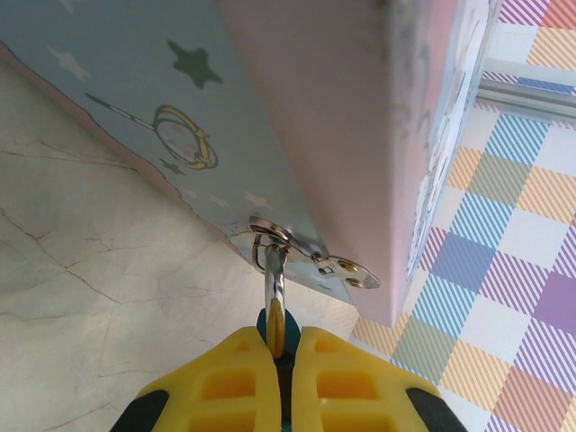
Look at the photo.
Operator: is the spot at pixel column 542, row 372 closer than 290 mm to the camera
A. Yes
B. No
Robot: B.
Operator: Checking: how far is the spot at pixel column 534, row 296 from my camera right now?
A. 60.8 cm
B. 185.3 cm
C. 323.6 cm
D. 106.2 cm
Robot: A.
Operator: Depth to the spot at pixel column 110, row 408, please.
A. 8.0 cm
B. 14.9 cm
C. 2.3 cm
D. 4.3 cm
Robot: B.
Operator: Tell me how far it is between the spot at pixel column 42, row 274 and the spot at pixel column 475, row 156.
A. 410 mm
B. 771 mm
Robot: B.
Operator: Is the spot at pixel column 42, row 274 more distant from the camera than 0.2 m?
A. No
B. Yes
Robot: A.
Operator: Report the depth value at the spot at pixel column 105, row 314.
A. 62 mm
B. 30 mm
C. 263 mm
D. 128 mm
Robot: D.
